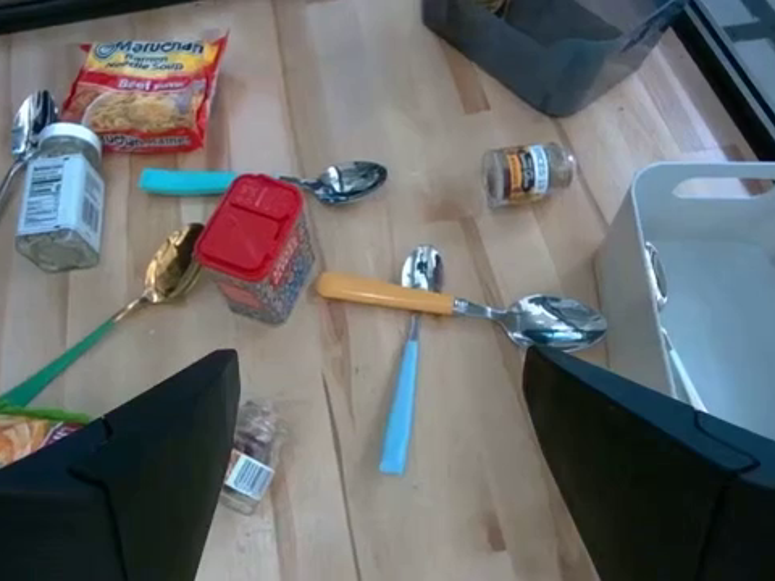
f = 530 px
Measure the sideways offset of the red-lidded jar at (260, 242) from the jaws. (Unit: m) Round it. About 0.06 m left.
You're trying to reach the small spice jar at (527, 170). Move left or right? Right, judging by the image.
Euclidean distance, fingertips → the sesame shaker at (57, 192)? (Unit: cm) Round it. roughly 35 cm
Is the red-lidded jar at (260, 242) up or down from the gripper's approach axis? Move the gripper down.
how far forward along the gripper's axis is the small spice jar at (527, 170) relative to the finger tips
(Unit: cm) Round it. Approximately 28 cm.
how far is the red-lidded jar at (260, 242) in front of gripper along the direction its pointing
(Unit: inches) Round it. Something like 8 in.
